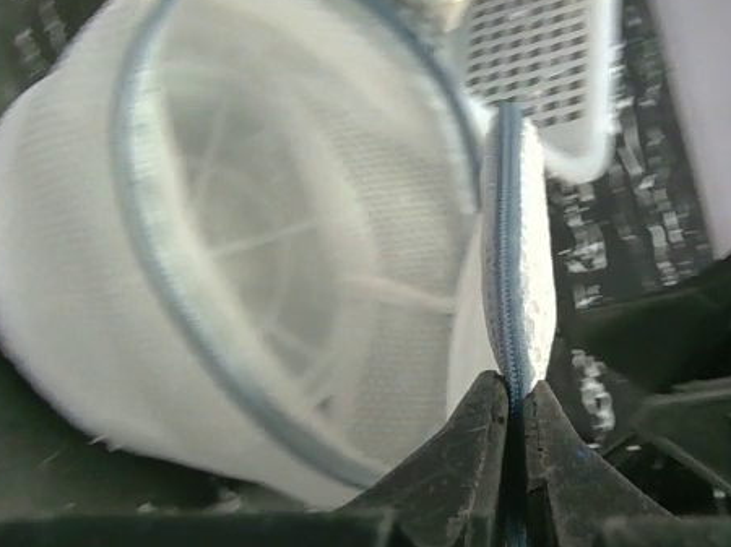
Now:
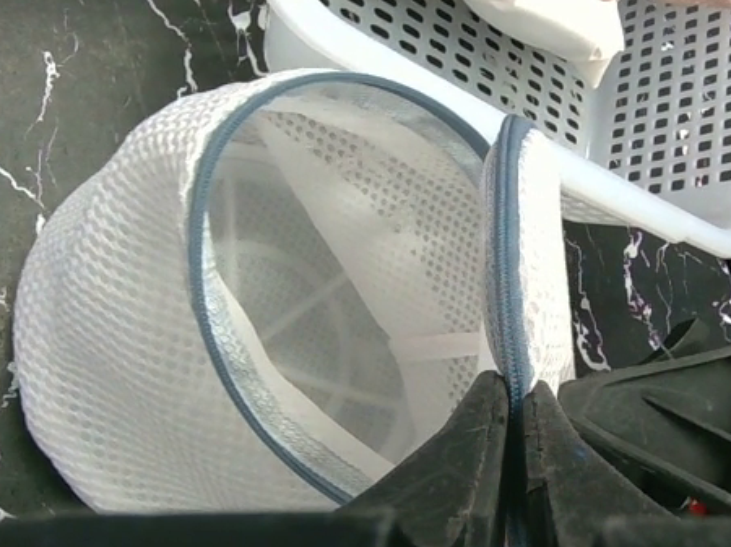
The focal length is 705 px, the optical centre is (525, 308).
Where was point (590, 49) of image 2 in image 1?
out of view
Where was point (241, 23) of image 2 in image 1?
out of view
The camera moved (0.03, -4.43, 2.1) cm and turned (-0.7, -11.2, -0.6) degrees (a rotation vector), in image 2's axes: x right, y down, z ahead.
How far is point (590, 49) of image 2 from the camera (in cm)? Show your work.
Same point in image 1: out of view, so can't triangulate
Depth ≈ 34.0 cm
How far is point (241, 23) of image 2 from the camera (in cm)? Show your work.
Same point in image 1: out of view, so can't triangulate
Depth ≈ 30.4 cm
